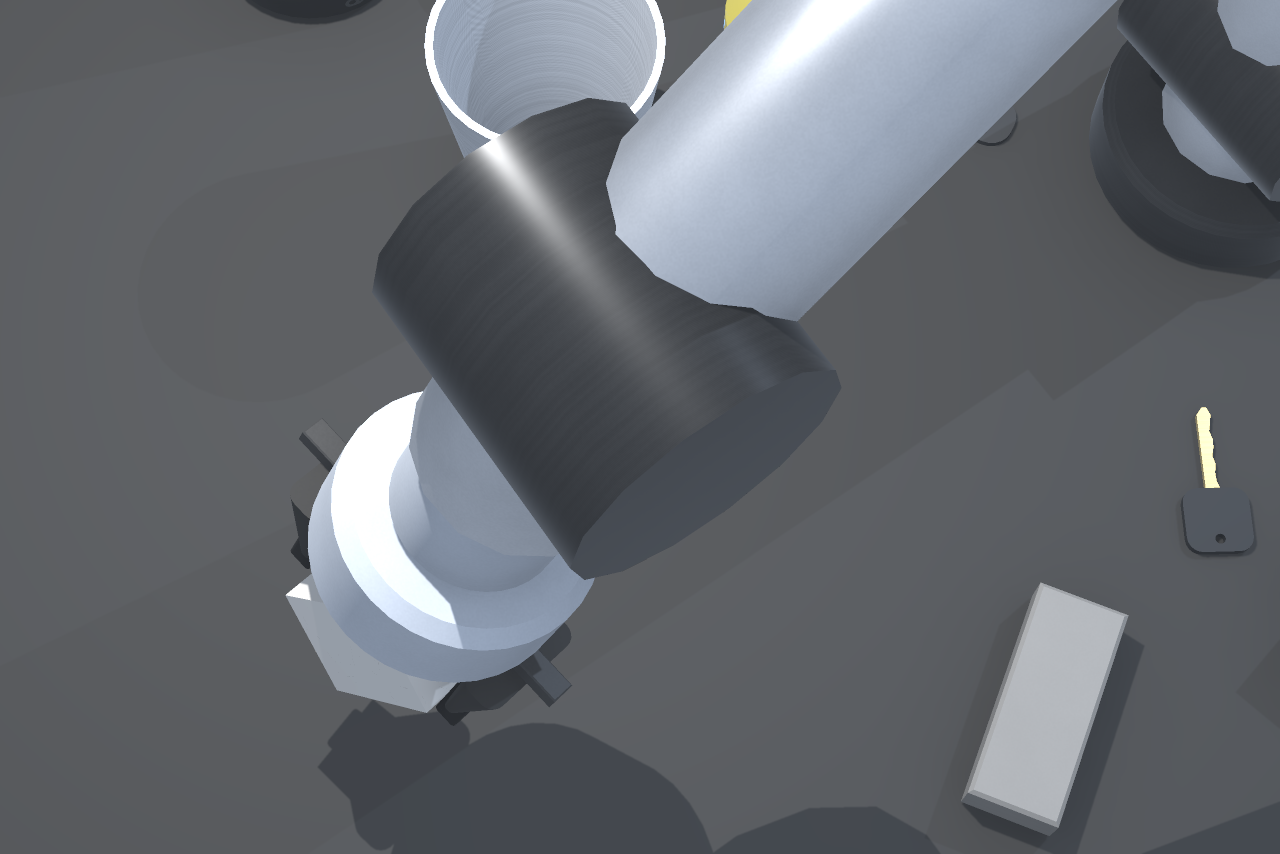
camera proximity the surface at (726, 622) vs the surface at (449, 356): The surface at (449, 356)
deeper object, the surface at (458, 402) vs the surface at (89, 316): The surface at (89, 316)
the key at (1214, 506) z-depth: 0.845 m
